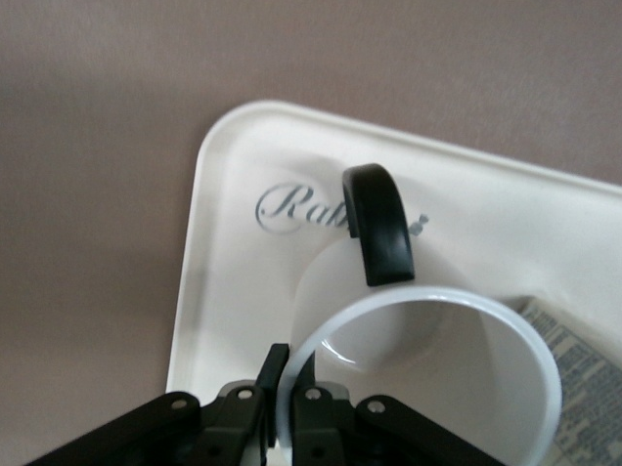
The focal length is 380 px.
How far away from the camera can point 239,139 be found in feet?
0.57

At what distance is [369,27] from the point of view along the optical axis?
0.545ft

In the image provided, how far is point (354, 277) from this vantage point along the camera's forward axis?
0.436ft

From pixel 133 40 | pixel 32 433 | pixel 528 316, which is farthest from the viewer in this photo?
pixel 32 433

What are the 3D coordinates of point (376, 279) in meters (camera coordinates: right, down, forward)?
(0.020, 0.015, 0.118)

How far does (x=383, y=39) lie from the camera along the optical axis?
0.550ft

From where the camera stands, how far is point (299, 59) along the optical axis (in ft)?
0.56

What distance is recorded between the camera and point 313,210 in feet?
0.61

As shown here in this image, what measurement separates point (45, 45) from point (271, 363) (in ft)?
0.55

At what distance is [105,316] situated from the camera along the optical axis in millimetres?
204

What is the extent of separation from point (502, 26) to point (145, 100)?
164 mm

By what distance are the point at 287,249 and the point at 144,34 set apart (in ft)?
0.38

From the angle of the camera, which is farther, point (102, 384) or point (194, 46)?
point (102, 384)

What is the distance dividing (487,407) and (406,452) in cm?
7.9

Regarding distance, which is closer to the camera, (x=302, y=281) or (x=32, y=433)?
(x=302, y=281)

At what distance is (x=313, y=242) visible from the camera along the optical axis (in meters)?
0.19

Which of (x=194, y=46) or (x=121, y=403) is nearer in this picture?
(x=194, y=46)

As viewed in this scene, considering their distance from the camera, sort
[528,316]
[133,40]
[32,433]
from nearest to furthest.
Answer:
[133,40] → [528,316] → [32,433]

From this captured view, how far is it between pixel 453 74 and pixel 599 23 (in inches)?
2.62

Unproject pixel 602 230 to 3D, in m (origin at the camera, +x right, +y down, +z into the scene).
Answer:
(0.152, -0.002, 0.195)

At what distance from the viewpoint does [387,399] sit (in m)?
0.11

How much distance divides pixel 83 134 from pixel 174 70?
0.05 m

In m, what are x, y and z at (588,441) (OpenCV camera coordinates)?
(0.104, 0.078, 0.139)
